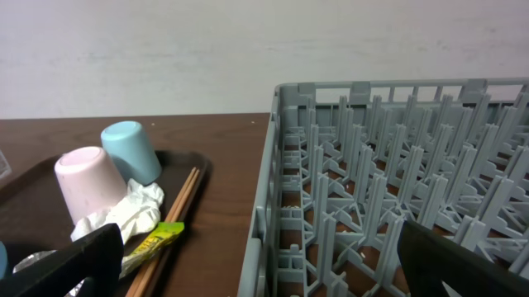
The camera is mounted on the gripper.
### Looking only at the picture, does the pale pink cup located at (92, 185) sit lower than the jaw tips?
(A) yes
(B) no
(B) no

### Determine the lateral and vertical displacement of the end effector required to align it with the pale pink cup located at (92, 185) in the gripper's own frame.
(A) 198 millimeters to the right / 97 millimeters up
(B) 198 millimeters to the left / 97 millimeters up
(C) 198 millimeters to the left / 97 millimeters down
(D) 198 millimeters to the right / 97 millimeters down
(C) 198 millimeters to the left / 97 millimeters down

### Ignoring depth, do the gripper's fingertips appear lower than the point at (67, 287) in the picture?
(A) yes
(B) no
(B) no

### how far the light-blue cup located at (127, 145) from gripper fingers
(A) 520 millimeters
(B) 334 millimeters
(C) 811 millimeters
(B) 334 millimeters

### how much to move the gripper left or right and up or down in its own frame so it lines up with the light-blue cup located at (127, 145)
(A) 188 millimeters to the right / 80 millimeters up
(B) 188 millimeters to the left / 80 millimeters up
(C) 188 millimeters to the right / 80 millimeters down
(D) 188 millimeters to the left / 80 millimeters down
(D) 188 millimeters to the left / 80 millimeters down

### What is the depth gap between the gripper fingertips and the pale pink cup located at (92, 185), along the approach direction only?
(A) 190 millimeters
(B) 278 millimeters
(A) 190 millimeters

